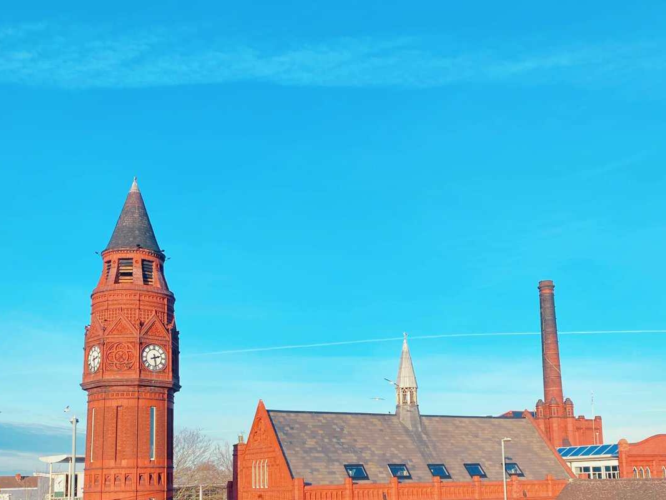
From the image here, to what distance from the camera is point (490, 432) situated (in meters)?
76.4

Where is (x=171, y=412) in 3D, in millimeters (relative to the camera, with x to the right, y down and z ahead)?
(-13794, 13930, 69757)

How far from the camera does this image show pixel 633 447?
244ft

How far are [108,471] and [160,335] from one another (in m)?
11.7

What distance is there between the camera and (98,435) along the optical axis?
66283 millimetres

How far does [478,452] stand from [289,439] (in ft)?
60.7

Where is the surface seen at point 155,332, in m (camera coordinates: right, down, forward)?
(-15.02, 6.93, 68.76)

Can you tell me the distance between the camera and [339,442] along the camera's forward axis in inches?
2616

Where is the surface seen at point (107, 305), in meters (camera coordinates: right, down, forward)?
(-19.04, 4.71, 68.66)

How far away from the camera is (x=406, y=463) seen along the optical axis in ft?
221

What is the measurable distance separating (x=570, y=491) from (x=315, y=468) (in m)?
23.8

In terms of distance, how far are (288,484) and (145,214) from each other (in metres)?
27.3

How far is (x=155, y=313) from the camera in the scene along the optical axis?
69.2 m

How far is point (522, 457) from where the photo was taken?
7416cm

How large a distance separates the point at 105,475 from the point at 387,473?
74.2 ft

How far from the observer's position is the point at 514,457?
2913 inches

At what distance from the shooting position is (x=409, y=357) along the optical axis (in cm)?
7671

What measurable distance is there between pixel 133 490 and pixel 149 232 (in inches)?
856
